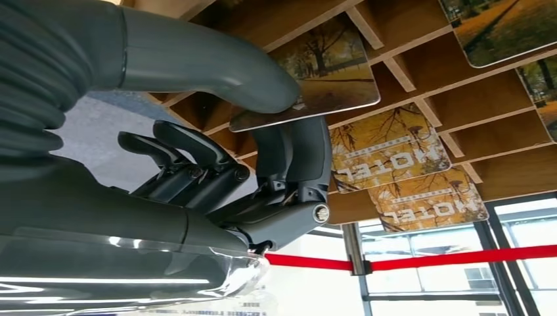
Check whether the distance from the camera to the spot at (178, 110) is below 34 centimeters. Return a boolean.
True

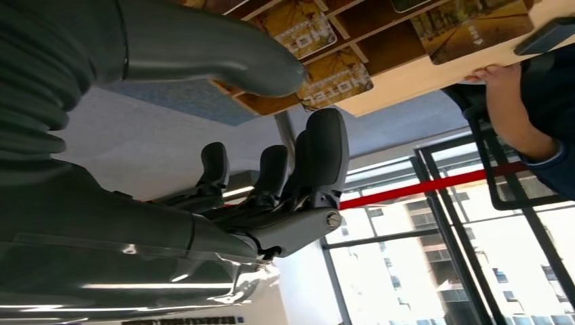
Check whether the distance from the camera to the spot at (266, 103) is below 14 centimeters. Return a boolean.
False

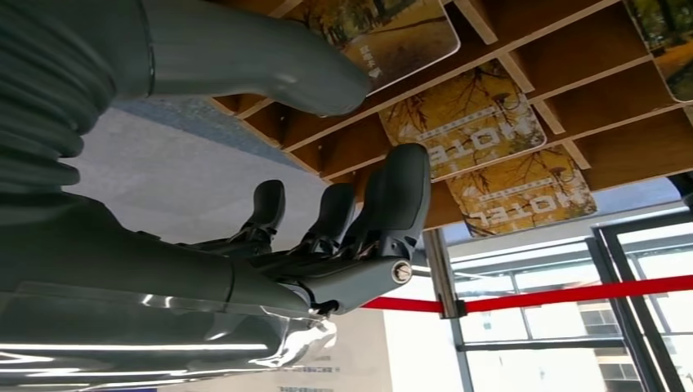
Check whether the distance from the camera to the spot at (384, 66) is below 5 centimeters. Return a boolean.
False

